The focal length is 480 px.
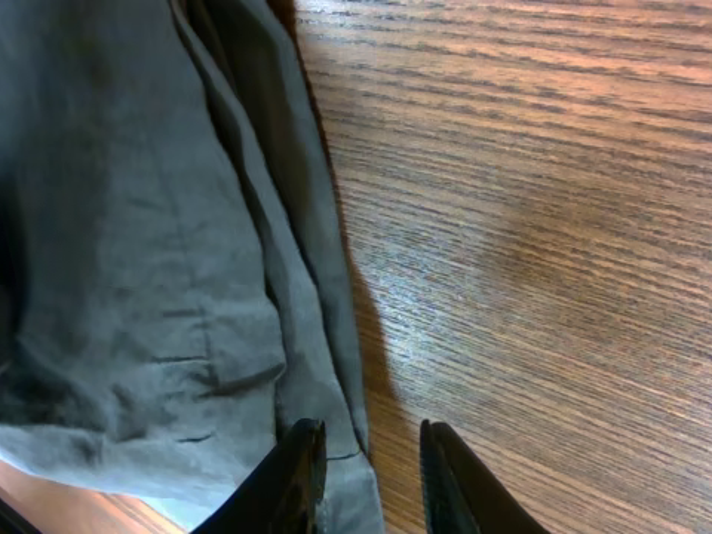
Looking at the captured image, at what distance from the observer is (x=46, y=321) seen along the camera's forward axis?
0.178 metres

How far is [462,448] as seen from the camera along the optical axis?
0.077 m

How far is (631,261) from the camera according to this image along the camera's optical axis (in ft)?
0.316

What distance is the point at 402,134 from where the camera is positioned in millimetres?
113

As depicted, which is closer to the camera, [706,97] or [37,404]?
[706,97]

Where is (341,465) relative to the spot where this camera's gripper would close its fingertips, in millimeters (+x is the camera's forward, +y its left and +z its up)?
(63, 8, -30)

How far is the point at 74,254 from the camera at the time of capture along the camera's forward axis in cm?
16.4

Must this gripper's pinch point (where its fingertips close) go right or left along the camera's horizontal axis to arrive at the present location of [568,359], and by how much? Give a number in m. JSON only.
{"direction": "right", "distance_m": 0.047}

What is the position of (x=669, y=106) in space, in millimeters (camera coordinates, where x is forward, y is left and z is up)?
(84, -57, 29)

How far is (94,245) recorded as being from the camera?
0.160m

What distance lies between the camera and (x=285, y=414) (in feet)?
0.513

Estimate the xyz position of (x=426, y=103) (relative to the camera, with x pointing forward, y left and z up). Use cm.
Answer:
(10.7, -1.6, 3.7)

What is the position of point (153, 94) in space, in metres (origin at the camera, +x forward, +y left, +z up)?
(0.136, 0.057, 0.048)

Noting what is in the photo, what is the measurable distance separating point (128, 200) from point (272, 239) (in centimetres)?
5.0

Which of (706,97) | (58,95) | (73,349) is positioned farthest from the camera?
(73,349)

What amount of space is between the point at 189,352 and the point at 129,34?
3.78 inches

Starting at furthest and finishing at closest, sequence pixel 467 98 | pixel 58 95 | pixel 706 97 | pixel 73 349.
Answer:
pixel 73 349, pixel 58 95, pixel 467 98, pixel 706 97

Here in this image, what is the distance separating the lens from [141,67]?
0.134 metres

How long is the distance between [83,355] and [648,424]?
0.180 meters

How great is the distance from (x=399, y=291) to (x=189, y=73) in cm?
8.1

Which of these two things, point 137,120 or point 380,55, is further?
point 137,120

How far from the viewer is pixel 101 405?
18.1 centimetres

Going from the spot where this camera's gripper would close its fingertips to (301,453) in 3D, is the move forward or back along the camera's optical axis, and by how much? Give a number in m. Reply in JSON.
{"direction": "back", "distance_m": 0.017}

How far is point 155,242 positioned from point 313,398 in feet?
0.228

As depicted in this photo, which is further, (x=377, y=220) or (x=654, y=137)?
(x=377, y=220)

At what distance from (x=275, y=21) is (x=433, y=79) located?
0.043m

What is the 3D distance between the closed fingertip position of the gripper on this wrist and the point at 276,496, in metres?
0.035
